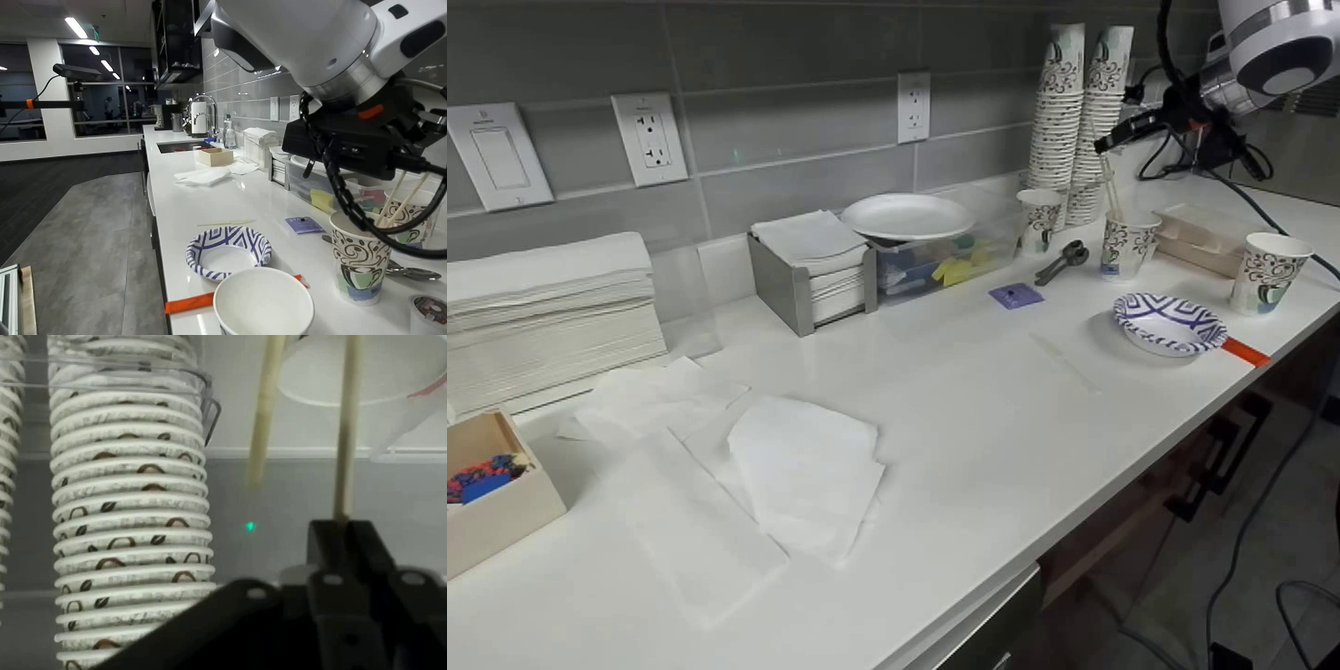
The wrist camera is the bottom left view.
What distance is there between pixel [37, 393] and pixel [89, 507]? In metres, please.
0.099 metres
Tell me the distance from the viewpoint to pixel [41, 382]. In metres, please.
0.320 metres
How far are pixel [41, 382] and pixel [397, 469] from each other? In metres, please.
0.274 metres
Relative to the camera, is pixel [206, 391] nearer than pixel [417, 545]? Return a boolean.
true
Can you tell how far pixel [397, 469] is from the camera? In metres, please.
0.430 metres
